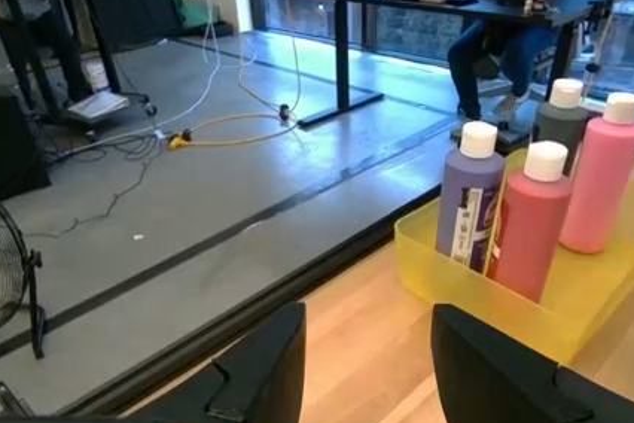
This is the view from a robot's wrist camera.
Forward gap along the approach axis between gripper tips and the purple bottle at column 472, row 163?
Roughly 29.7 cm ahead of the tips.
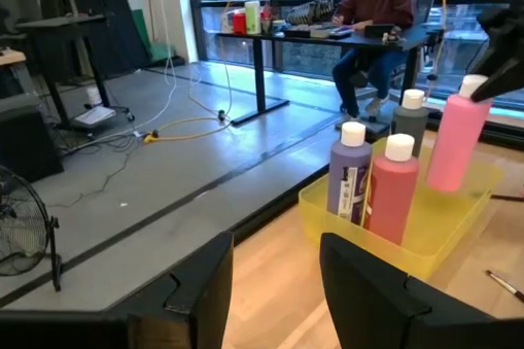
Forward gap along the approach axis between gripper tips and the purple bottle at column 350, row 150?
Roughly 29.4 cm ahead of the tips.
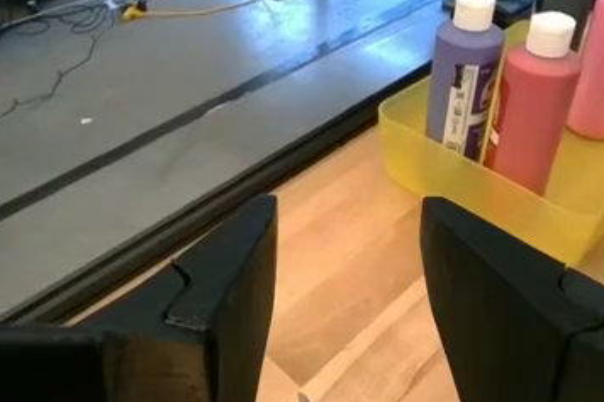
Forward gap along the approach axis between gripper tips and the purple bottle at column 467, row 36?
Roughly 29.7 cm ahead of the tips.
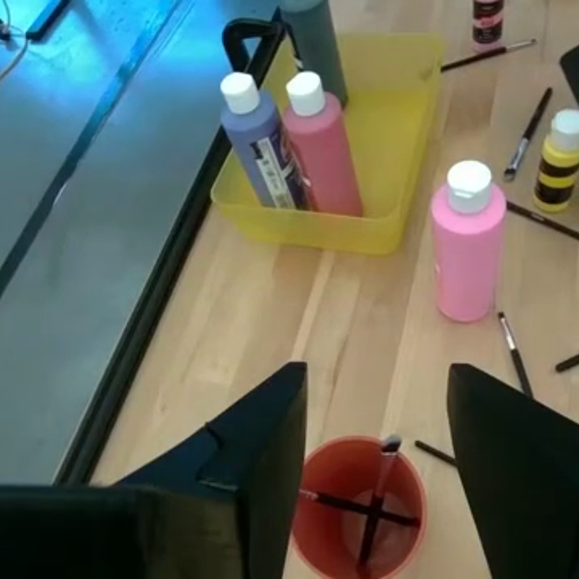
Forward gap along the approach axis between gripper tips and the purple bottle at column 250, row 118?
Roughly 36.1 cm ahead of the tips.
